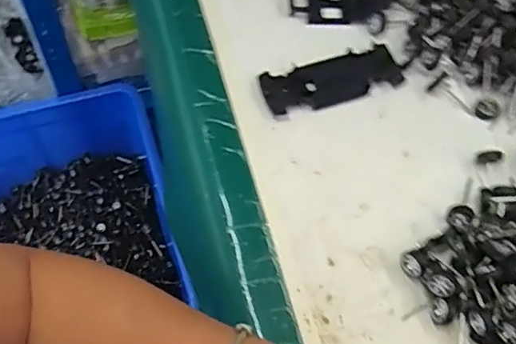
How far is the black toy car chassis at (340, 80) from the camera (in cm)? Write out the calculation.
Endpoints: (263, 100), (400, 65)
Actual size ≈ 12.5 cm
Apparent size = √((400 - 263)² + (100 - 65)²) = 141 px
Focal length ≈ 530 px
Depth = focal length · actual size / apparent size = 530 · 12.5 / 141 = 47.0 cm
